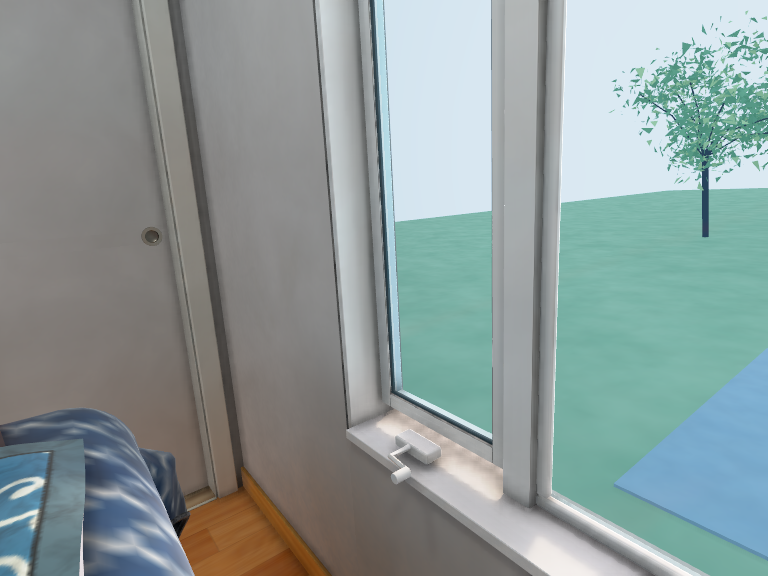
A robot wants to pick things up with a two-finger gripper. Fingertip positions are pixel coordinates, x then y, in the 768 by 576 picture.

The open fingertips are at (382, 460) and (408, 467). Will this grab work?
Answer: Yes

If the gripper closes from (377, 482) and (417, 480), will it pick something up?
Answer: No

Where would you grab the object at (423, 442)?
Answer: [[386, 445], [413, 463]]

